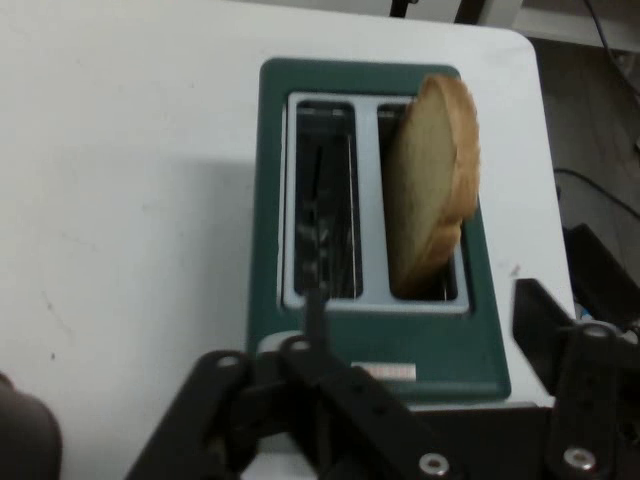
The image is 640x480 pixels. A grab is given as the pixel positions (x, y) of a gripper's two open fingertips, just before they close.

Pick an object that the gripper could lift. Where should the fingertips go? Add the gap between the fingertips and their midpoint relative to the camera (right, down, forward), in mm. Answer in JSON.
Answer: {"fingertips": [[409, 153], [483, 155]], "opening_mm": 40, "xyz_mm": [67, -46, 325]}

